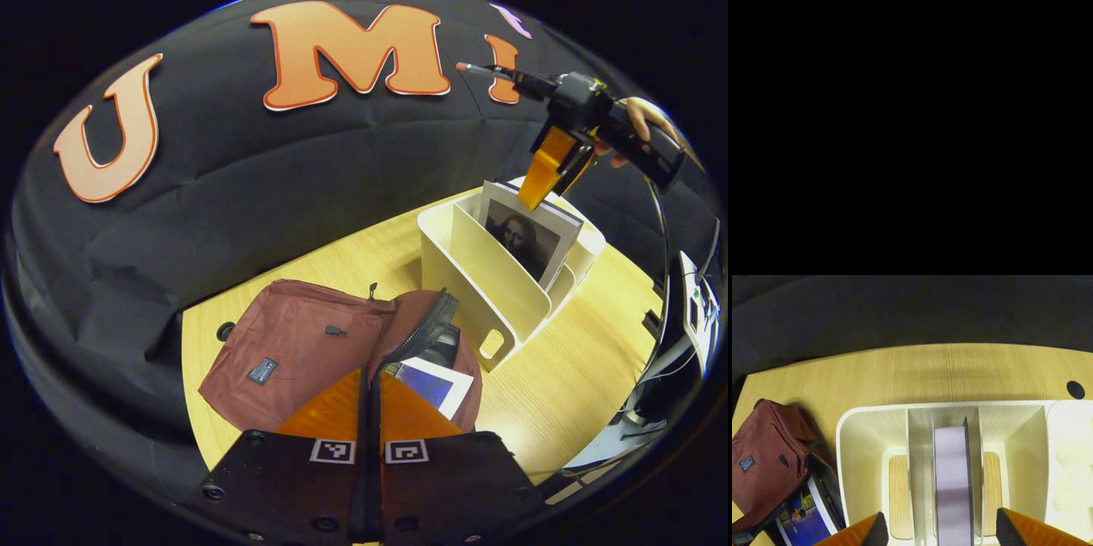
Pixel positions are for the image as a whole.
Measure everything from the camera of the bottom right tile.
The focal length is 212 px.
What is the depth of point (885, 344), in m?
0.419
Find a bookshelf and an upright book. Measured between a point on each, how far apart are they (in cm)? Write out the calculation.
Bookshelf: pixel (857, 432), depth ≈ 27.2 cm
Upright book: pixel (953, 497), depth ≈ 15.5 cm
Offset in the image plane ≈ 12.9 cm
Depth offset = 27.2 − 15.5 = 11.7 cm
Total distance = √(offset in the image plane² + depth offset²) = √(12.9² + 11.7²) = 17.4 cm
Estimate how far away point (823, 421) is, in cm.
43.1
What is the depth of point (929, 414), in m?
0.241
